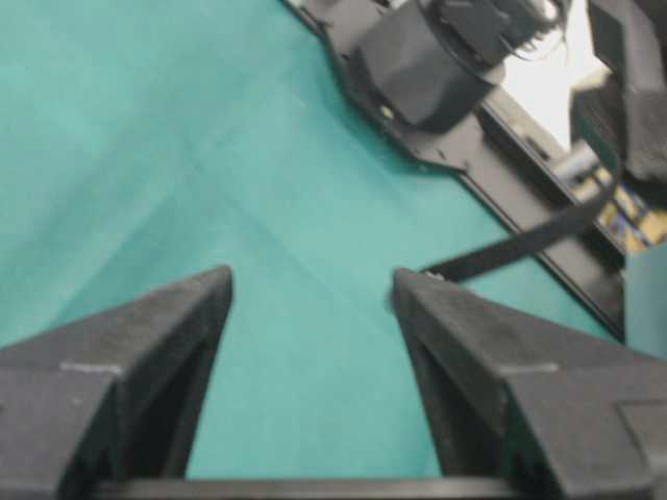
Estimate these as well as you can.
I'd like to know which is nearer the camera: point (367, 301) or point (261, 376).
Point (261, 376).
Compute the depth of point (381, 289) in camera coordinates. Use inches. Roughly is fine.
20 inches.
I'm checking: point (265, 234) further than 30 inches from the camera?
No.
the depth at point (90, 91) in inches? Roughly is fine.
16 inches.
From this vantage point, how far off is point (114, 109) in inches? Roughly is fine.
16 inches.
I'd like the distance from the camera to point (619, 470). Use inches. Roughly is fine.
3 inches.
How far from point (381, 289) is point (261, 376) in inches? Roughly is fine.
6 inches.
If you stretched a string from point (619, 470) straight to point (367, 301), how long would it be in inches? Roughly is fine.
16 inches.
